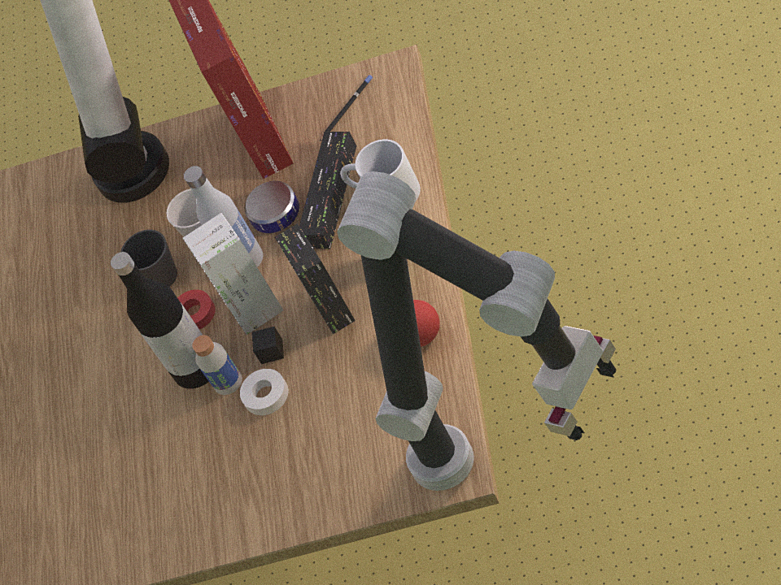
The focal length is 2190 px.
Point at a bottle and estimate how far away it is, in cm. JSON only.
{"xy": [216, 366], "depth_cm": 330.1}
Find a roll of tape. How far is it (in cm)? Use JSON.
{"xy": [266, 401], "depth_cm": 330.8}
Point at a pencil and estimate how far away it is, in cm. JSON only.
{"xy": [348, 104], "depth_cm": 360.9}
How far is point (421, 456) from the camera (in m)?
3.112
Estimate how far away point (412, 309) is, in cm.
279.7
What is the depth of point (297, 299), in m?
3.424
